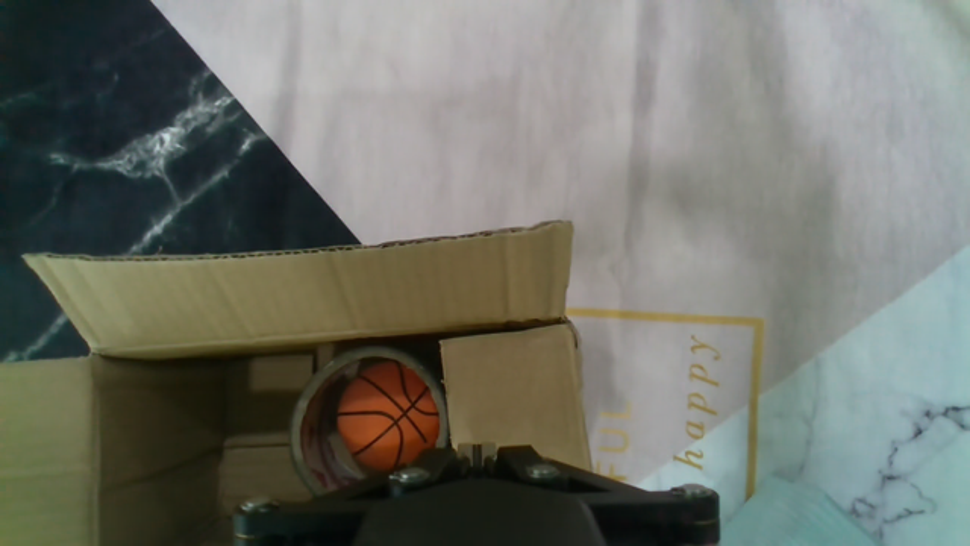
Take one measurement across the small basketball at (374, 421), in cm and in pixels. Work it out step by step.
Physical size ≈ 5.2 cm
Edge pixels: (343, 437), (430, 394)
Size in pixels = √((430 - 343)² + (437 - 394)²) = 97 px
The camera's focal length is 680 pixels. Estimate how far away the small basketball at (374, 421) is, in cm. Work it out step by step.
Distance from the camera = focal length · physical size / size in pixels = 680 · 5.2 / 97 = 36.5 cm
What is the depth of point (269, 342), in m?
0.275
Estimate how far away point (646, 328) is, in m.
0.421
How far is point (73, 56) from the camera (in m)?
0.446
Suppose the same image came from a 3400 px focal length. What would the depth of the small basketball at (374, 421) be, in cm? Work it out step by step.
Distance from the camera = focal length · physical size / size in pixels = 3400 · 5.2 / 97 = 182.3 cm
